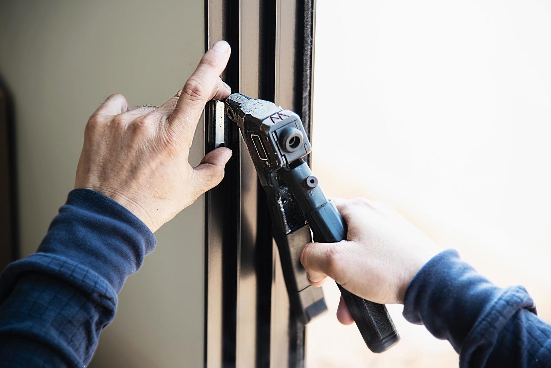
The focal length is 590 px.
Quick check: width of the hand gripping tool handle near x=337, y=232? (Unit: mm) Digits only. 27
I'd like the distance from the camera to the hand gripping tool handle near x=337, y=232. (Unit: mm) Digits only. 548
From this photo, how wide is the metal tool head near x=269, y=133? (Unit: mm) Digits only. 50
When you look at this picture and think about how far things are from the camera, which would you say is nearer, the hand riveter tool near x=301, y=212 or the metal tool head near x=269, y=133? metal tool head
